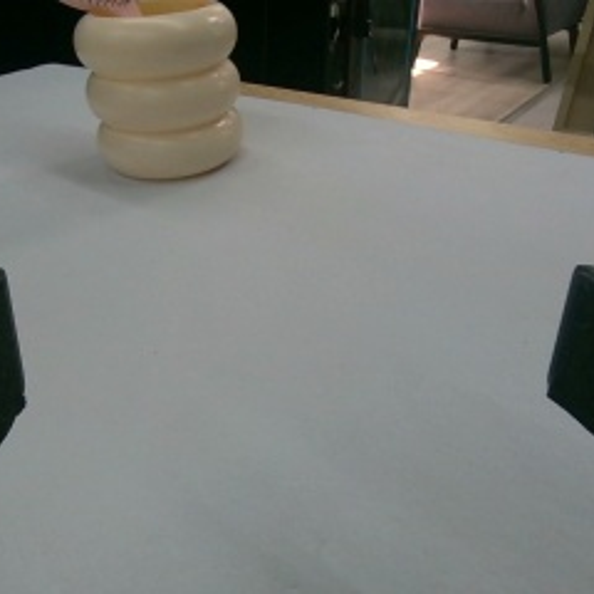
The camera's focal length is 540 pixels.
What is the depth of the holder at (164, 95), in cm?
34.7
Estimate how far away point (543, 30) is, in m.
3.015
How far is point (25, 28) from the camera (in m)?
0.954
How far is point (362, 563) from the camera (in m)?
0.144
